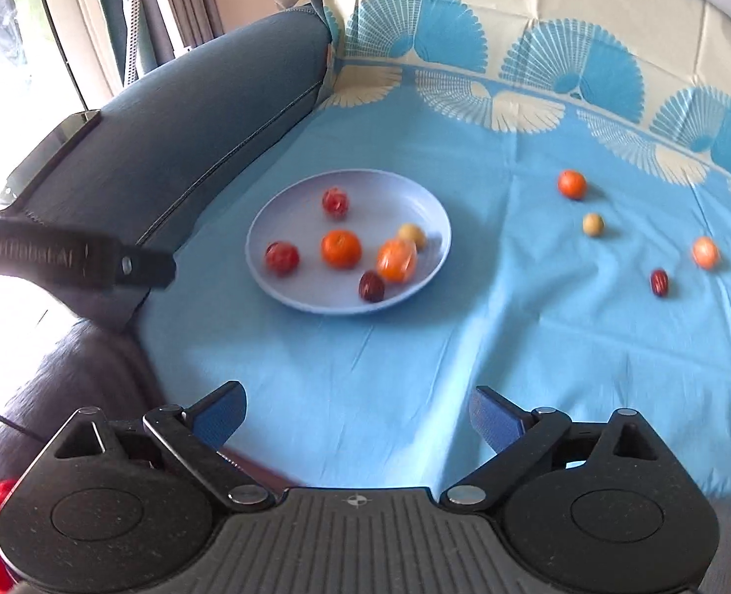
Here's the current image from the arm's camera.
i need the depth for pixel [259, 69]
around 45.5 cm

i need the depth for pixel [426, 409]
around 26.6 cm

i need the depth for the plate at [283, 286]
around 33.6 cm

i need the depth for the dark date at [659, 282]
around 29.9 cm

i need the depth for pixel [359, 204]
around 39.7 cm

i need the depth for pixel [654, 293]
around 30.4 cm

